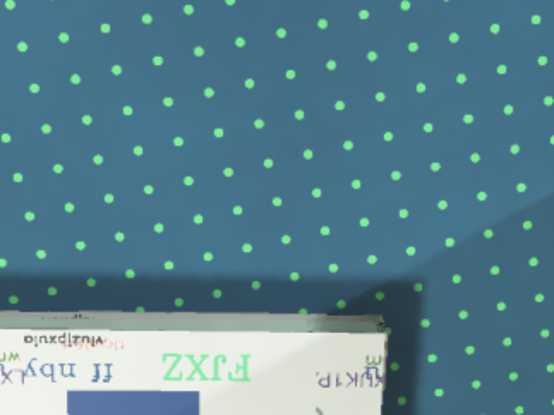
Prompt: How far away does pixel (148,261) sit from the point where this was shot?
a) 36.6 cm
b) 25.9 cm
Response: b)

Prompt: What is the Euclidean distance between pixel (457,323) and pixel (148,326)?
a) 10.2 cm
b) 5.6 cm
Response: a)

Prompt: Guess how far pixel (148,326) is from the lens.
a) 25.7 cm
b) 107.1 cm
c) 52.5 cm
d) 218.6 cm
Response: a)

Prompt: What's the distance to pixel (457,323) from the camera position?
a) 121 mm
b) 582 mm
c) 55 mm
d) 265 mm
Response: d)

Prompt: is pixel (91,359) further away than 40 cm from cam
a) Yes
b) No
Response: b)

